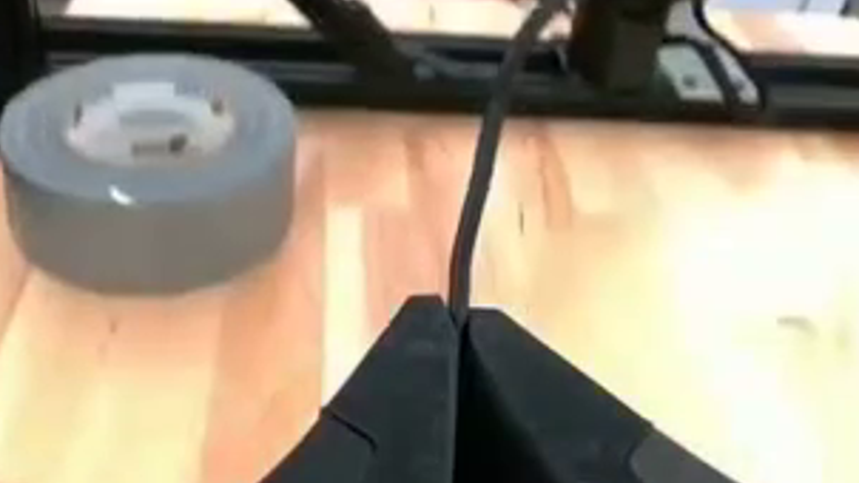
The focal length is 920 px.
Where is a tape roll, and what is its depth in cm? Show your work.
Location: (149, 166)
Opposite edges: (7, 173), (294, 173)
Size in pixels = 294 - 7 = 287 px
Physical size: about 12.2 cm
Depth = focal length * physical size / size in pixels = 920 * 12.2 / 287 = 39.1 cm
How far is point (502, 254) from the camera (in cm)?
44.0
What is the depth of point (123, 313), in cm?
38.8
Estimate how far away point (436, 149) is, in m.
0.513
